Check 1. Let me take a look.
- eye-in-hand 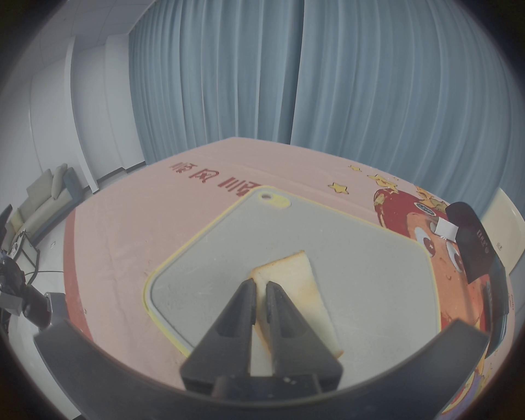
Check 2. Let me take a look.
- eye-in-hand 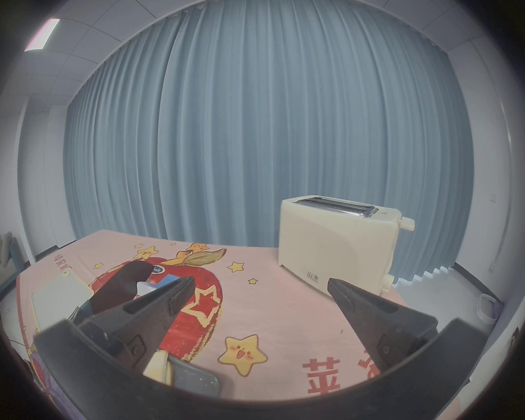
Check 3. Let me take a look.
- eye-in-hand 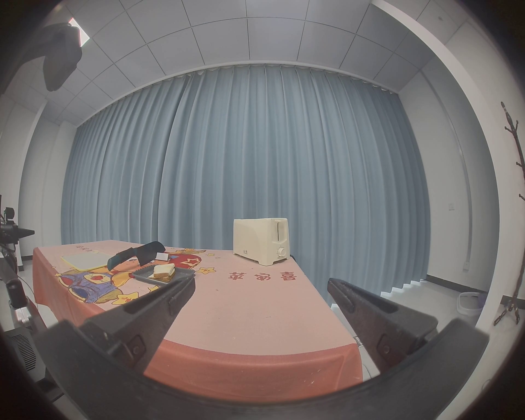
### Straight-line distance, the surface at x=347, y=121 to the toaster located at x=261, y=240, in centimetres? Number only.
160.8

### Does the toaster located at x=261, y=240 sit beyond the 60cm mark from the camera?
No

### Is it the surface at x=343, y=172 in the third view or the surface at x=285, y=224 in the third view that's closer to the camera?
surface at x=285, y=224 in the third view

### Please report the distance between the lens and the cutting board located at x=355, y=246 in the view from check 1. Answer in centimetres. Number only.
12.8

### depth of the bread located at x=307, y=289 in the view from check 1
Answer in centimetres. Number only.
9.4

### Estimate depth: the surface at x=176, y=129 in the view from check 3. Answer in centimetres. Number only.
122.1

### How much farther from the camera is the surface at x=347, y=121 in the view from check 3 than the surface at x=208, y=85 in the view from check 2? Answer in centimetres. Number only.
54.2

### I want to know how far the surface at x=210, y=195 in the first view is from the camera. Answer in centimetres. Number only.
19.3

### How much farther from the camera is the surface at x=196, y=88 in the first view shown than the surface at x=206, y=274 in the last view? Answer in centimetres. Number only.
60.6

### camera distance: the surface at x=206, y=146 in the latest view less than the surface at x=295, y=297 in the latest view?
No

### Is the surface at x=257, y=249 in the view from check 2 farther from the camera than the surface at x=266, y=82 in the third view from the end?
No

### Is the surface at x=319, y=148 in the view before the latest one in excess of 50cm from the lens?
Yes

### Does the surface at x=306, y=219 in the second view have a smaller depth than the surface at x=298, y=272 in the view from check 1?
No

